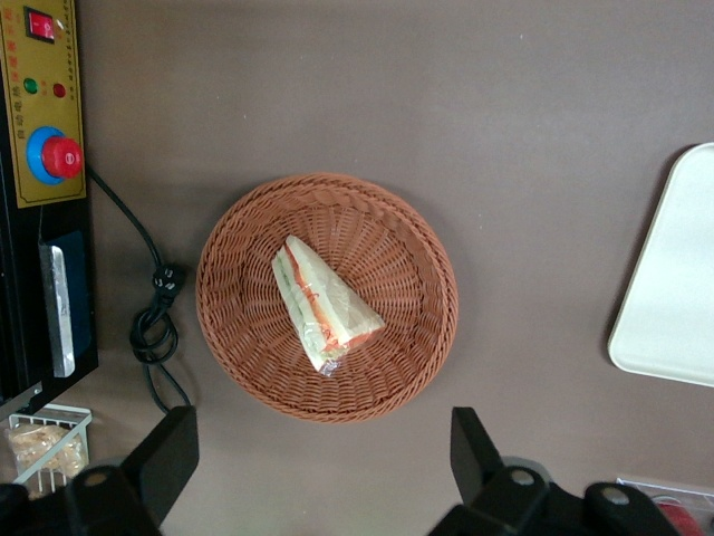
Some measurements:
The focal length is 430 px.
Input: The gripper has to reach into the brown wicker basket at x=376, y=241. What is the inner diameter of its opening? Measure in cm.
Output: 27.5 cm
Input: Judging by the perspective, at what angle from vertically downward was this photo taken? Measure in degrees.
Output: 17°
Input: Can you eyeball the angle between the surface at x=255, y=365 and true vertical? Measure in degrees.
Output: 32°
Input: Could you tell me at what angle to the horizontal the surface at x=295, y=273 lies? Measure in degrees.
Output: 49°
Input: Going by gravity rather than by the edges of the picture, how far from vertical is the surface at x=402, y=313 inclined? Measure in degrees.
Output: 86°
